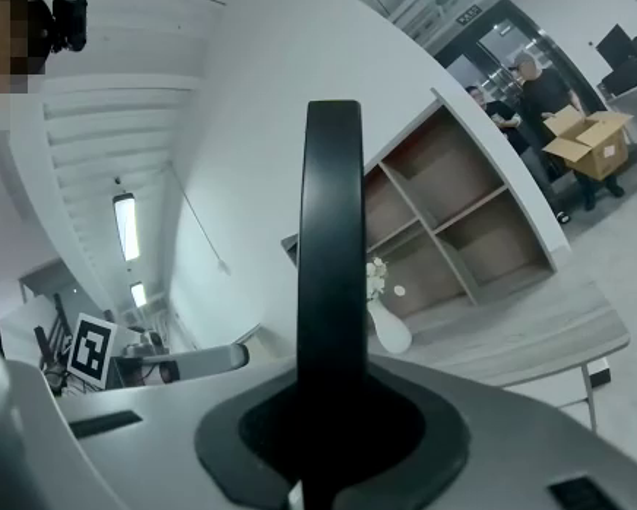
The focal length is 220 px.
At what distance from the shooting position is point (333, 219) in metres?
0.084

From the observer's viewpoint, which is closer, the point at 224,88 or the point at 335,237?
the point at 335,237

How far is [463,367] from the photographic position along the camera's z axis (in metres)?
0.411

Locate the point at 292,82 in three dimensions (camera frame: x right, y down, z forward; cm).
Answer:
(-13.5, -78.1, 85.0)

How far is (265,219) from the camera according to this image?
1.294 metres

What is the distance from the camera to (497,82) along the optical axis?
1.889 meters

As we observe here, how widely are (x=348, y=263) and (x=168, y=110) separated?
88.88 inches

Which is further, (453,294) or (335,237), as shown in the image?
(453,294)

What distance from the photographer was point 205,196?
5.513 ft

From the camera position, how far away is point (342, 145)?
8.4cm

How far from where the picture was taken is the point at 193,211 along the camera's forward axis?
191.7 cm

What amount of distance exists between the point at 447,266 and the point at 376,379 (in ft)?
2.557

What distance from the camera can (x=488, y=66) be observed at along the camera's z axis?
1.854 metres

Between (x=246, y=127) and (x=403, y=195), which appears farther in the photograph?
(x=246, y=127)

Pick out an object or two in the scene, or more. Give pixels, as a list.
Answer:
- shelf (458, 221)

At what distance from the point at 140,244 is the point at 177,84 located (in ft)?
7.989

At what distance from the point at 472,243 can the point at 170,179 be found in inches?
104.89

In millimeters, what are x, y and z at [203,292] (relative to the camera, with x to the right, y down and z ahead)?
(-1355, 450, 2486)
